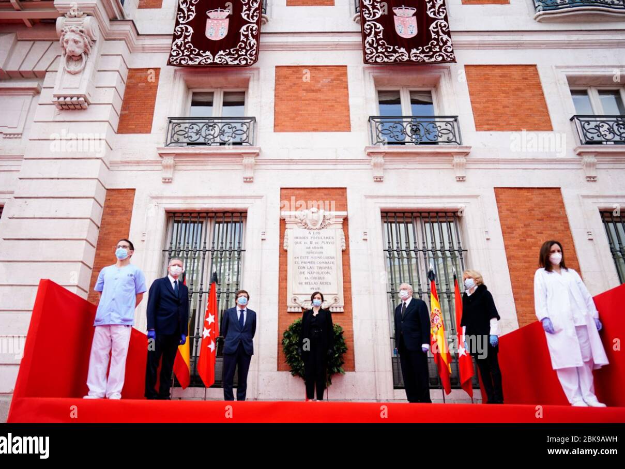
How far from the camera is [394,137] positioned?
9.84 m

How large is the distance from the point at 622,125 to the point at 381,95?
5.65m

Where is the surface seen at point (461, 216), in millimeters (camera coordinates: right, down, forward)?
(3287, -398, 9279)

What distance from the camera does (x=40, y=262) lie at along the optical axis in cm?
820

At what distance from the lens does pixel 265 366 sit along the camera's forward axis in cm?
788

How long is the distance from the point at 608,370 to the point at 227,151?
7794mm

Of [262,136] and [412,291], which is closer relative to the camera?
[412,291]

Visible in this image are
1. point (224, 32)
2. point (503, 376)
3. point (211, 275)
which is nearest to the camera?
point (503, 376)

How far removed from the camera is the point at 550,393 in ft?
19.9

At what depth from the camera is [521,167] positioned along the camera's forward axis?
373 inches

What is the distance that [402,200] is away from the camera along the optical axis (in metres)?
9.22

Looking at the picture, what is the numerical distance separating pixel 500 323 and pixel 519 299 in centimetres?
68

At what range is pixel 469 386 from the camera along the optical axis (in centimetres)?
727

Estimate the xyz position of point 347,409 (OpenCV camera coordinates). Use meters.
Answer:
(0.35, 1.73, 4.16)

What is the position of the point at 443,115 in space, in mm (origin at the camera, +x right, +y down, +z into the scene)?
(3152, -2881, 10160)

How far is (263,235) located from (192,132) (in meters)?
3.23

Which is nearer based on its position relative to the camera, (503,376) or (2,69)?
(503,376)

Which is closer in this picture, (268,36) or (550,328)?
(550,328)

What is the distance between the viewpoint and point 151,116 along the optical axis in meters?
10.1

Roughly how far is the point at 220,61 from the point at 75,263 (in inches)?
231

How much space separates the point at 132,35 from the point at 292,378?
9236 millimetres

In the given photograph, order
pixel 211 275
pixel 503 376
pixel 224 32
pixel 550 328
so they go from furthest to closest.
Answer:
1. pixel 224 32
2. pixel 211 275
3. pixel 503 376
4. pixel 550 328
